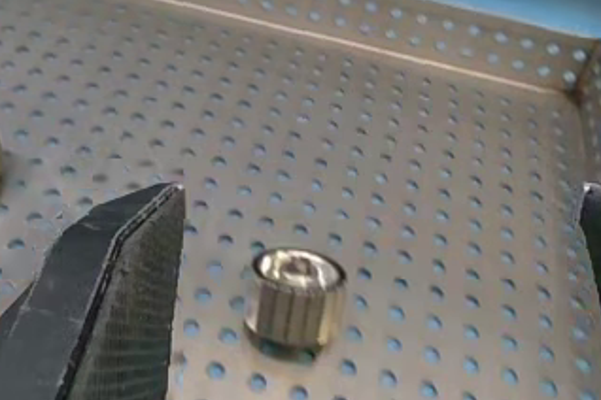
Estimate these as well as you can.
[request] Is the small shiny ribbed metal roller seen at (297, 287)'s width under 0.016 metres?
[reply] no
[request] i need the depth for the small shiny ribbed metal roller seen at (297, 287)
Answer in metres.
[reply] about 0.258 metres
